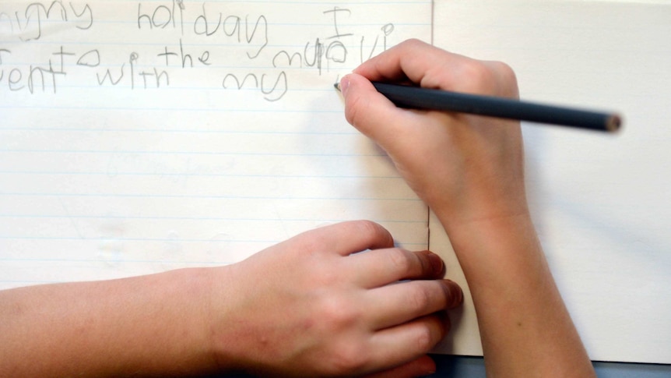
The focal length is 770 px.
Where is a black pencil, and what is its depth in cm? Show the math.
Location: (497, 107)
Endpoints: (335, 86), (620, 124)
Span in pixels = √((620 − 335)² + (124 − 86)²) = 288 px
Real span ≈ 14.5 cm
Distance from the camera = focal length × real span ÷ span in pixels = 770 × 14.5 ÷ 288 = 38.8 cm
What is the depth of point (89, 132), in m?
0.514
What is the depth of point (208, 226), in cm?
50.3
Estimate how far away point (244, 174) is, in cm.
50.5
